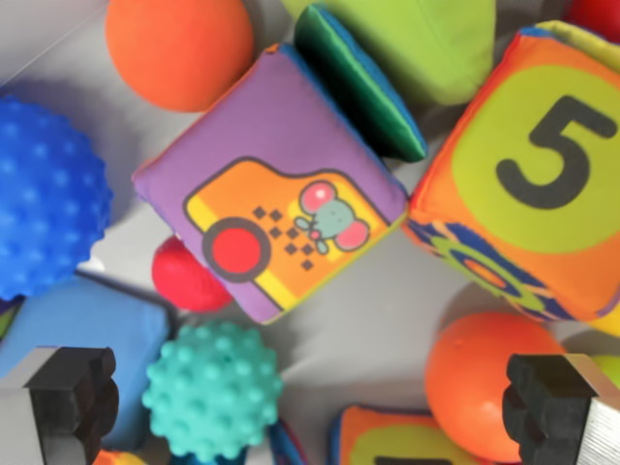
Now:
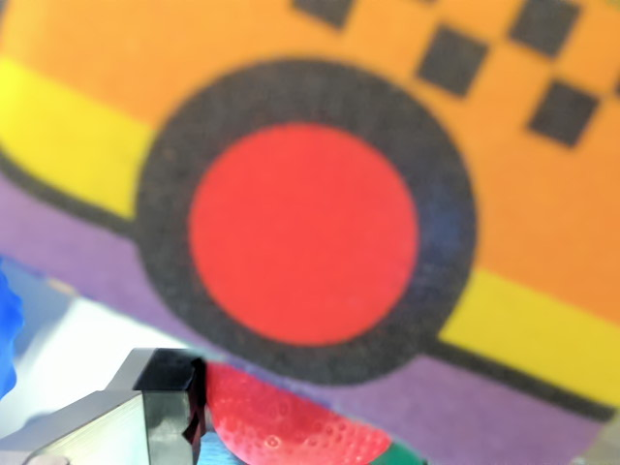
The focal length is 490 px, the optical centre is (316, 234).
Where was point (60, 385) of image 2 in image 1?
hidden
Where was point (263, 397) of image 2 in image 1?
[193, 286]
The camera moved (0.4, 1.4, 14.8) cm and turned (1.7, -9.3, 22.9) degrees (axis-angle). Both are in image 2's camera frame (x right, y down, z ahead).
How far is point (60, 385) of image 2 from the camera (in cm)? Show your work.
Same point in image 1: hidden, so can't triangulate
Estimated depth ≈ 13.6 cm
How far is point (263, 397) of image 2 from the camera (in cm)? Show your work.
Same point in image 1: (193, 286)
Lens distortion: small
With the camera's turn undone = (193, 286) rotated by (-1.7, 9.3, -22.9) degrees = (304, 327)
Disparity in y = 327 - 397 = -70 px
Pixels from centre = 327 - 234 = 93 px
Depth = (focal length * move down - pixels from centre * move ahead) / disparity = (490 * 1.4 - 93 * 14.8) / (-70) = (686 - 1376.4) / (-70) = -690.4 / (-70) = 9.9 cm
